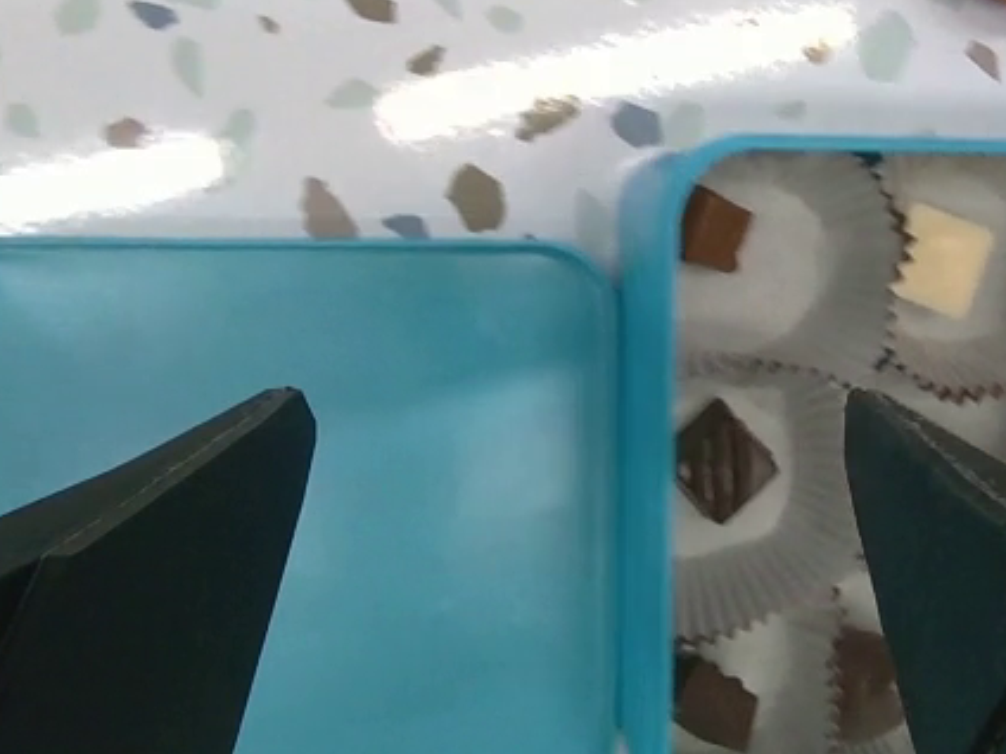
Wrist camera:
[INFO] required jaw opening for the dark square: 25 mm.
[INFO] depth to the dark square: 256 mm.
